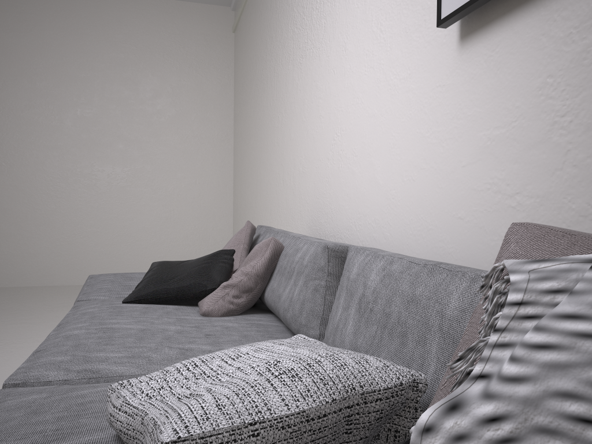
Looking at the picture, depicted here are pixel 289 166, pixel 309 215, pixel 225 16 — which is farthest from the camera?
pixel 225 16

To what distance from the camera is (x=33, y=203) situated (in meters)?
5.46

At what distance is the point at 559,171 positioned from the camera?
1.05m

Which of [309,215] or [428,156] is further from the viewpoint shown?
[309,215]

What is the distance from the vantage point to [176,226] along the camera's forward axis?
589 cm

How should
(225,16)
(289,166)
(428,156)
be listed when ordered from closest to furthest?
(428,156) < (289,166) < (225,16)

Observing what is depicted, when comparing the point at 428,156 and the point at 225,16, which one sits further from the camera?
the point at 225,16

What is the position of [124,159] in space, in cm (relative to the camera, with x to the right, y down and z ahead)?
(-215, -70, 571)

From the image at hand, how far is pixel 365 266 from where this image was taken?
1.24 metres

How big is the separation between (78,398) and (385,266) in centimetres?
71

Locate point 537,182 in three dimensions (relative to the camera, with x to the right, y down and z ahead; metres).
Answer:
(0.48, -0.09, 1.12)

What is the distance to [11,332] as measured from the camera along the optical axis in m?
3.48

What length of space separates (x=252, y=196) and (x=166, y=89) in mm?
1994

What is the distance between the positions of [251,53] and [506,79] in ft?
12.9

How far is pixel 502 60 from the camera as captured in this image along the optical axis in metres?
1.23

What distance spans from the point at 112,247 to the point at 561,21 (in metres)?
5.46

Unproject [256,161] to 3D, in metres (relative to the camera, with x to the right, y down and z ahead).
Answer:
(-0.53, -0.54, 4.54)

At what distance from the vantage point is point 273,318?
1.92 metres

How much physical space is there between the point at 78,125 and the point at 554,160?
218 inches

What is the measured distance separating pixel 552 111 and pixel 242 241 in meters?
1.63

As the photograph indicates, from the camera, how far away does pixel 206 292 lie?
2.01m

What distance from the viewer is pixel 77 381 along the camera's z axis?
4.16 ft
